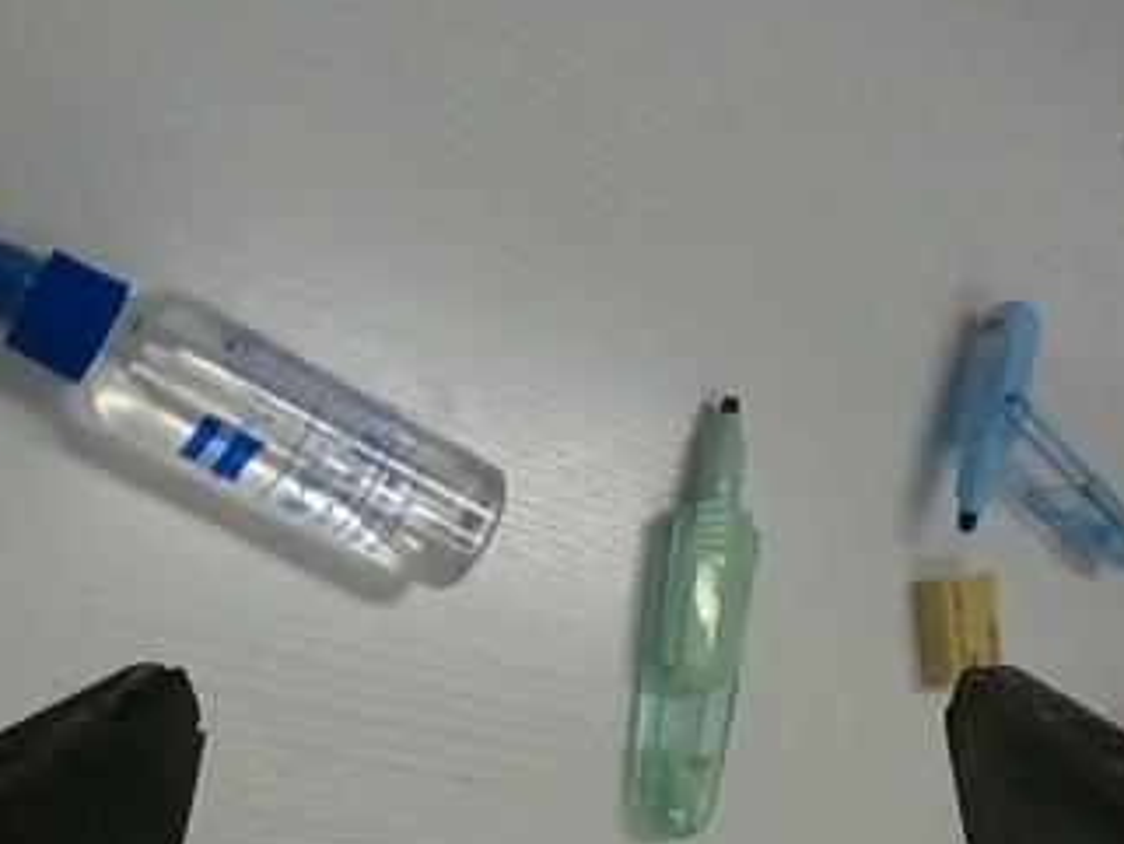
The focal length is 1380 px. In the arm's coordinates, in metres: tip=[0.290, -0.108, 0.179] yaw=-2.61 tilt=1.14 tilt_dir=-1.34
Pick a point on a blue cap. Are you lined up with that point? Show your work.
Blue cap: at (57, 306)
Where the gripper would land, going straight down: (176, 730)
Gap right in the image: about -0.032 m
Gap up in the image: about 0.079 m
Image right, in the arm's axes = (cos(yaw), sin(yaw)) = (cos(-2.61), sin(-2.61)) = (-0.862, -0.507)
Image up, in the arm's axes = (-sin(yaw), cos(yaw)) = (0.507, -0.862)
Move = gap right * image right + gap up * image up = -0.032 * (-0.862, -0.507) + 0.079 * (0.507, -0.862) = (0.068, -0.052) m
Target = tip + move = (0.290, -0.108) + (0.068, -0.052) = (0.358, -0.160) m
Length of the move = sqrt(0.068^2 + (-0.052)^2) = 0.086 m
Lined up (within 0.02 m)? 0.086 >= 0.02, so no
